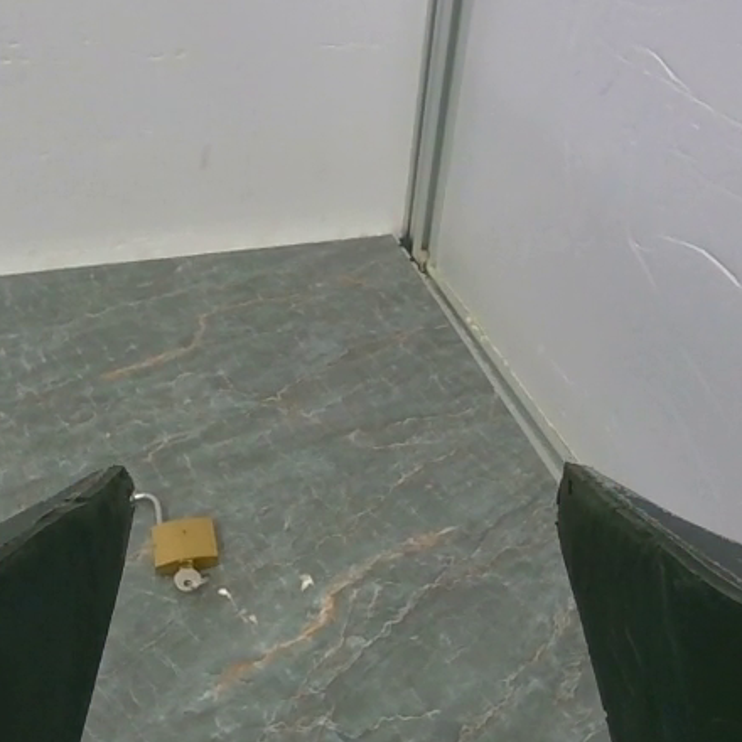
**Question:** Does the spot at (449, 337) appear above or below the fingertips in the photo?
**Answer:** above

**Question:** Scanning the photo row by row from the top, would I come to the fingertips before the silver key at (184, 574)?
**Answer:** yes

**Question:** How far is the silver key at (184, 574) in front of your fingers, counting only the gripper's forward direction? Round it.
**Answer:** 4 in

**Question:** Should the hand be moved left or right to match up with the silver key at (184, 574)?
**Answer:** left

